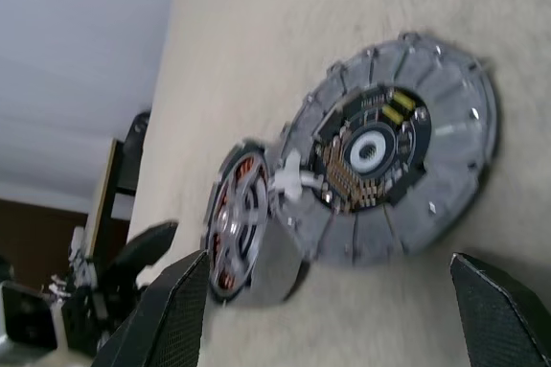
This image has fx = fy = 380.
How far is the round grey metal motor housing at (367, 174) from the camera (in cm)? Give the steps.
Real size ≈ 8.3 cm
Edge pixels: (302, 253), (467, 54)
Size in pixels = √((467 - 302)² + (253 - 54)²) = 259 px
Distance from the camera = focal length × real size / size in pixels = 380 × 8.3 / 259 = 12.2 cm
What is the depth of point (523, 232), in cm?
9.4
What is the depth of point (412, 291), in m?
0.12
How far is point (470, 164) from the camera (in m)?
0.10
